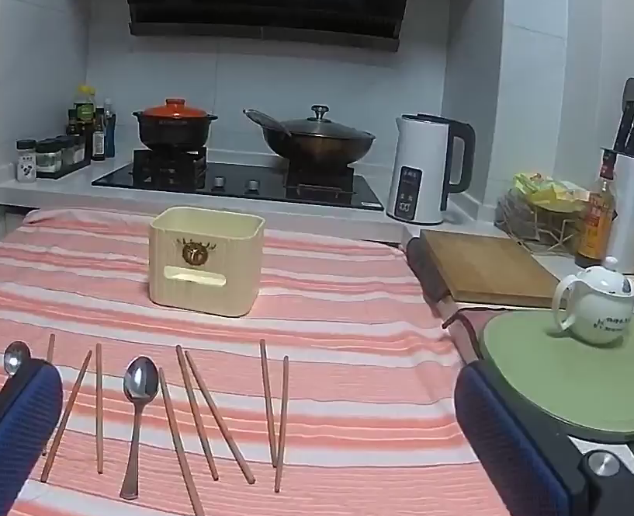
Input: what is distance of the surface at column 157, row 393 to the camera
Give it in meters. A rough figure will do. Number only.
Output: 0.50
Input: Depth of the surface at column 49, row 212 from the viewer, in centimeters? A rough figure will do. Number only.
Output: 98
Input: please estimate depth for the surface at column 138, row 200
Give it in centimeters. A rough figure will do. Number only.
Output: 105
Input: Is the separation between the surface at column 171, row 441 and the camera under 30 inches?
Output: yes
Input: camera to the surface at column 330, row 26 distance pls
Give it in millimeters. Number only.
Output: 1358
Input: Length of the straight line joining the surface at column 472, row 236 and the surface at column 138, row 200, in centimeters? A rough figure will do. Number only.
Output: 75
